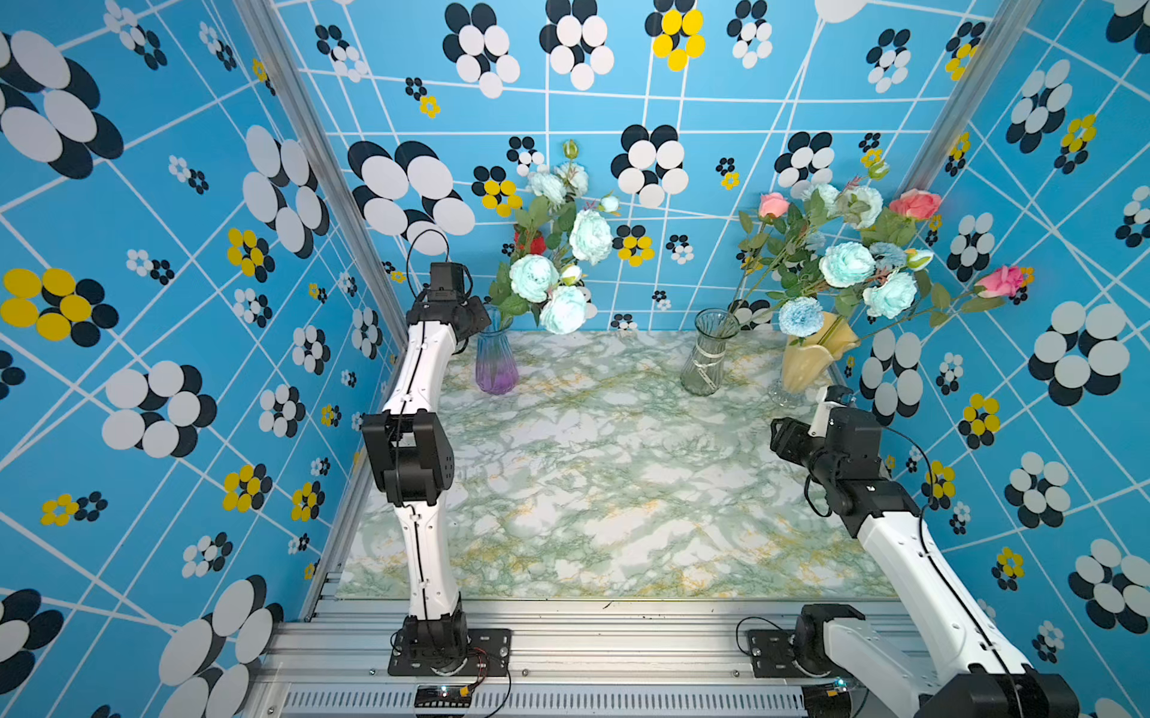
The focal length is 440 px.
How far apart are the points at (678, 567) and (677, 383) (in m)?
0.452
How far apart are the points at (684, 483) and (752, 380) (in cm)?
36.2
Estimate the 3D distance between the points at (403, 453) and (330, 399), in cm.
43.5
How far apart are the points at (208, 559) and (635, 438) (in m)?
0.777
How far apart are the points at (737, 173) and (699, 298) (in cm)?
33.0
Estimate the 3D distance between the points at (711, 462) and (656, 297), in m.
0.451
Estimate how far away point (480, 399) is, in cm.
110.1
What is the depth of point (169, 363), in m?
0.570
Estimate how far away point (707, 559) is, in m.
0.857
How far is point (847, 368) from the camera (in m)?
1.179
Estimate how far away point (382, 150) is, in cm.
88.0
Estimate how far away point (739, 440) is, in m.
1.027
